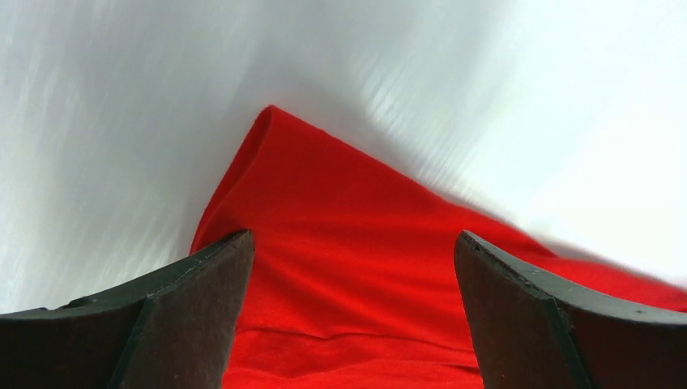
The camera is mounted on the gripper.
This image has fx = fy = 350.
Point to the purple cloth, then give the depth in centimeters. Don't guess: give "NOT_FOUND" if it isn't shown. NOT_FOUND
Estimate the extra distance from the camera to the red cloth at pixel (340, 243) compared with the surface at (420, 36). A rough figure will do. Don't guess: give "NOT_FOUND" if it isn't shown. 3 centimetres
